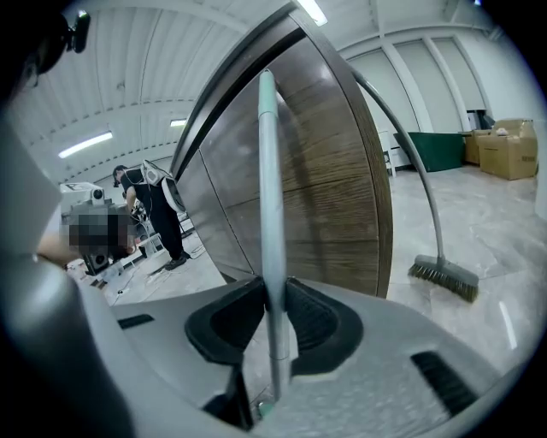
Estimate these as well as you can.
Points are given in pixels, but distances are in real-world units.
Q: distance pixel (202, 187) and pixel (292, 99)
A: Approximately 380 mm
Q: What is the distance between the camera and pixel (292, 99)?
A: Approximately 147 mm
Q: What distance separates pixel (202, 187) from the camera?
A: Approximately 403 mm
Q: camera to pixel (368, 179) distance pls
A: Approximately 140 mm
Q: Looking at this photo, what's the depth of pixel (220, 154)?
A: Approximately 284 mm
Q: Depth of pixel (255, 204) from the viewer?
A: Approximately 283 mm
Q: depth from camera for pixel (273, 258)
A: Approximately 105 mm
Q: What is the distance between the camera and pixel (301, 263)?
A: Approximately 279 mm
